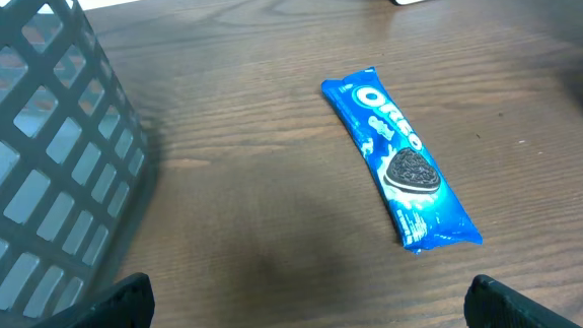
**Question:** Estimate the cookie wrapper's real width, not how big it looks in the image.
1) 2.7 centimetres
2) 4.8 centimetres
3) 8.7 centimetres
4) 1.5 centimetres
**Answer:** 2) 4.8 centimetres

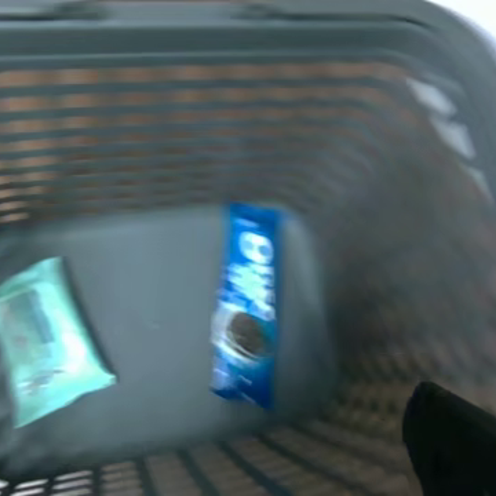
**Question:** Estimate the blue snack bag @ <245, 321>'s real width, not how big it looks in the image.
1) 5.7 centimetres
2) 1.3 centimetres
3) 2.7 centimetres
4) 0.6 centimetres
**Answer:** 1) 5.7 centimetres

